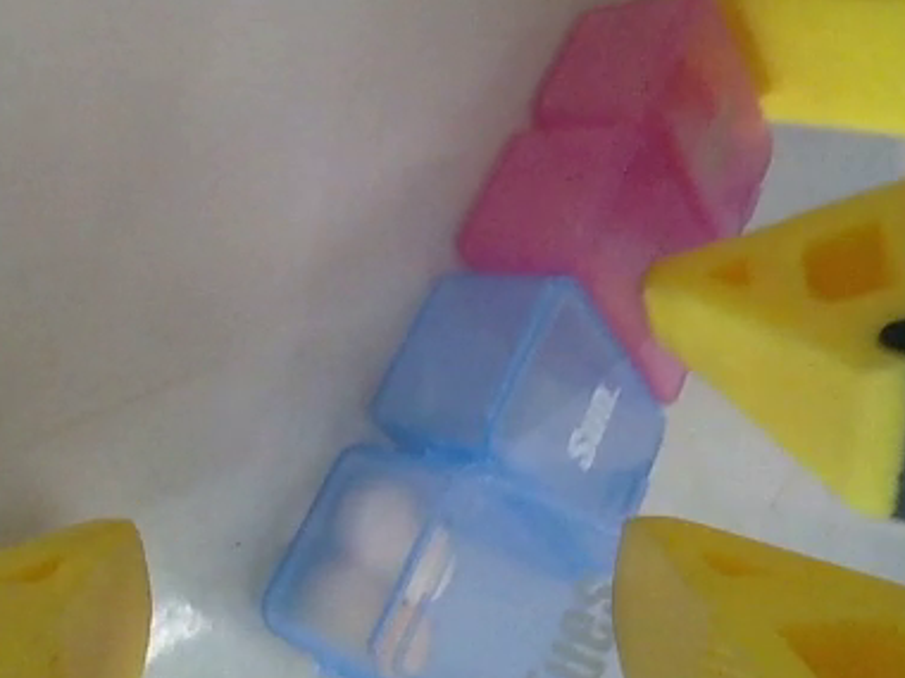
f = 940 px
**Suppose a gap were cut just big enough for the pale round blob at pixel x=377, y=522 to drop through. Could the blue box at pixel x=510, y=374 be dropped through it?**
no

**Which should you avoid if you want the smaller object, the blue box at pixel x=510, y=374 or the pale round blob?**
the blue box

